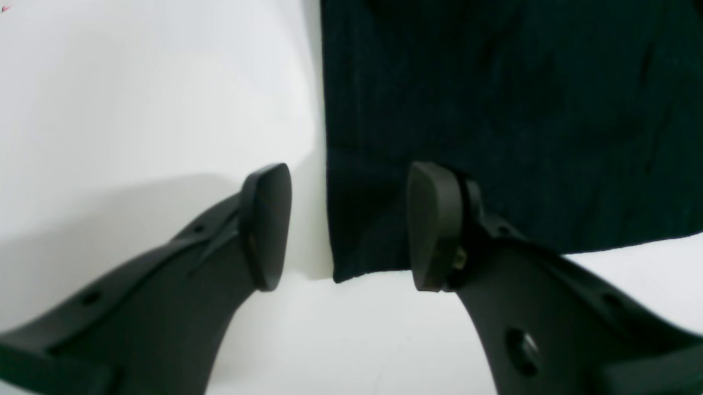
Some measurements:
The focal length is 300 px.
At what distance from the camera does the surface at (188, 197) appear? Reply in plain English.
Looks like 13.9 cm.
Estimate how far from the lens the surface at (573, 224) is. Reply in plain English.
The depth is 15.9 cm.
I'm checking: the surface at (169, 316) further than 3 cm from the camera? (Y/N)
Y
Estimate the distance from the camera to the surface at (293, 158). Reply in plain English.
I'd estimate 14.2 cm.
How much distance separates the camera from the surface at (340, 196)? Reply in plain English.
About 14.4 cm from the camera.
